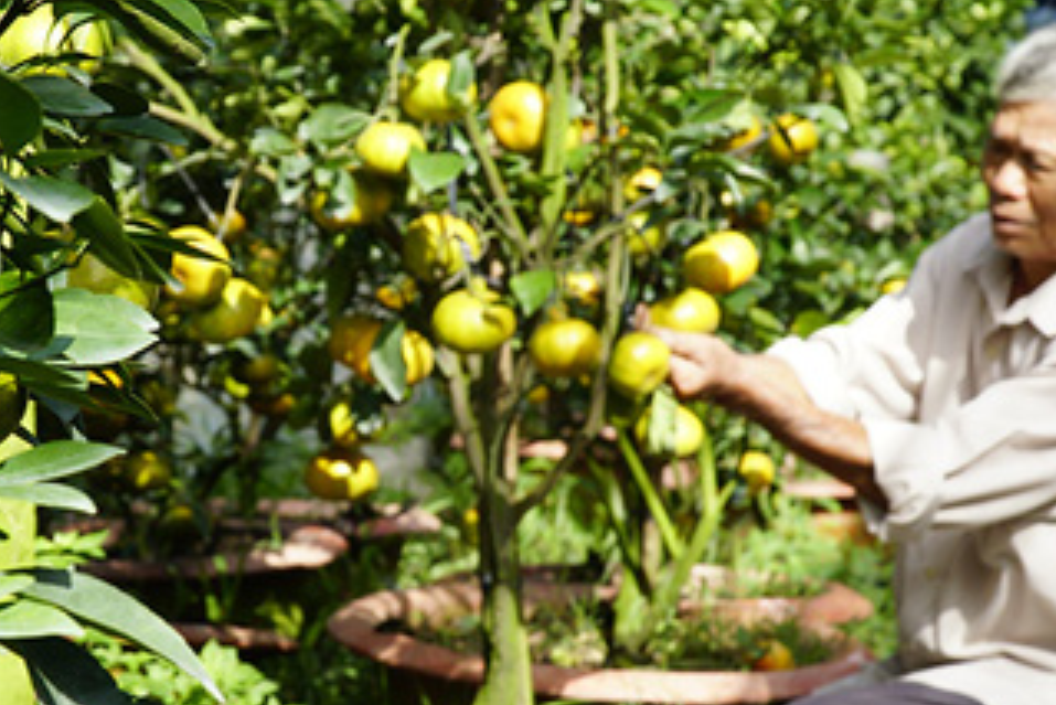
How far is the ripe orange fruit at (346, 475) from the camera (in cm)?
307.2
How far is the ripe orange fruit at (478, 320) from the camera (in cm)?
219.1
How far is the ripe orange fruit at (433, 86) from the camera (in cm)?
207.6
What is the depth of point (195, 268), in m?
2.027
